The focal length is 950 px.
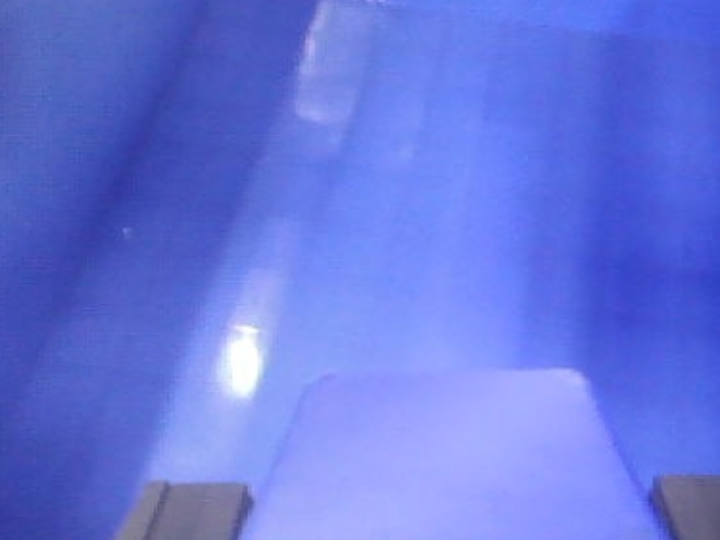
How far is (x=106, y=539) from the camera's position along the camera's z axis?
337mm

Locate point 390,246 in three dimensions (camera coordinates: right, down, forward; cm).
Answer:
(1.3, -1.0, 41.3)

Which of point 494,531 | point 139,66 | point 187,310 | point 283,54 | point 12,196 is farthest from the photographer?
point 283,54

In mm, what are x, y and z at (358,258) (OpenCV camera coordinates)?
(-1, -5, 409)

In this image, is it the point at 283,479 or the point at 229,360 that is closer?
the point at 283,479

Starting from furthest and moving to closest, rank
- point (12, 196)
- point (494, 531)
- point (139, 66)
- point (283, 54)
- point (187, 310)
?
point (283, 54) → point (139, 66) → point (187, 310) → point (12, 196) → point (494, 531)

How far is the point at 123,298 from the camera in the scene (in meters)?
0.399

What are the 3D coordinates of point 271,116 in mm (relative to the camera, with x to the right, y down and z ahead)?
(-42, -73, 463)

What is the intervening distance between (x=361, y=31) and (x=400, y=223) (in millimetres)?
129

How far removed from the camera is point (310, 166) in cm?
44.3

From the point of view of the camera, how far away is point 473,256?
1.341 ft

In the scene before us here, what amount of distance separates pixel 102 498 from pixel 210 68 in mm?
227

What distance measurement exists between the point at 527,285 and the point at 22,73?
20.7 centimetres

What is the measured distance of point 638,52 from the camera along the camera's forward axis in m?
0.487

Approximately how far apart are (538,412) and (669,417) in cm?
27.1

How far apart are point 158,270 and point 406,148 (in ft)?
0.415

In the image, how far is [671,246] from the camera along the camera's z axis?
16.11 inches

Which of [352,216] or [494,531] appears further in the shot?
[352,216]

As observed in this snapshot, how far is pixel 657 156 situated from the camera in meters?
0.443

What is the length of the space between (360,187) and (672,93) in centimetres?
16.8

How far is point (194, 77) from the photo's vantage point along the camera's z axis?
1.570 feet

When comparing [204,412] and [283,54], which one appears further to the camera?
[283,54]

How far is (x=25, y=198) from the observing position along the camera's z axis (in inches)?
14.26
